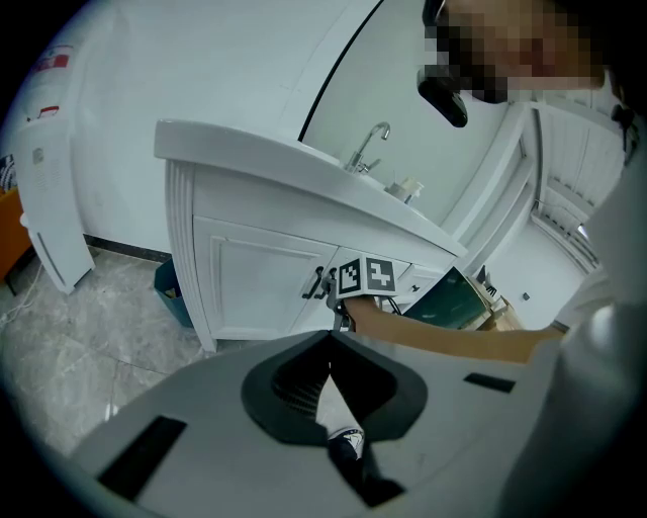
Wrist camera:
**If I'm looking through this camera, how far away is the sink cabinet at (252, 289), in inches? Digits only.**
13.8

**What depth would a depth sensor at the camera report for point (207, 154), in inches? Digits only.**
5.1

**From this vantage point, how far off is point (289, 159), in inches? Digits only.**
6.6

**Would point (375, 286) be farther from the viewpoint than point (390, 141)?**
no

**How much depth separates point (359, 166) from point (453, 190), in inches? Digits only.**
19.2

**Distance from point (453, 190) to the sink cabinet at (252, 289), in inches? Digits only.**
67.5

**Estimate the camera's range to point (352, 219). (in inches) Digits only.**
11.4

